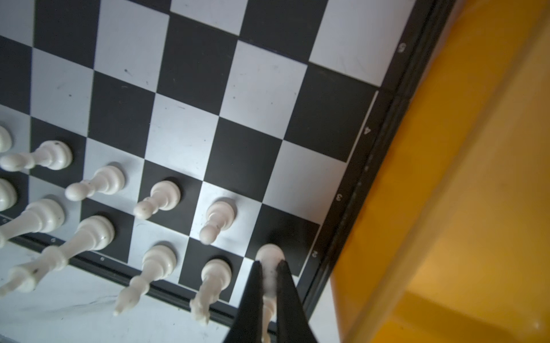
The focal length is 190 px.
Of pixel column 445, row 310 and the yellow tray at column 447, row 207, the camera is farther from pixel column 445, row 310.
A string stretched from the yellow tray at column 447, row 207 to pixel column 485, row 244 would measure 11.1 cm.
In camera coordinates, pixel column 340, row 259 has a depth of 10.9 cm.
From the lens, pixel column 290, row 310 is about 6.4 cm away.
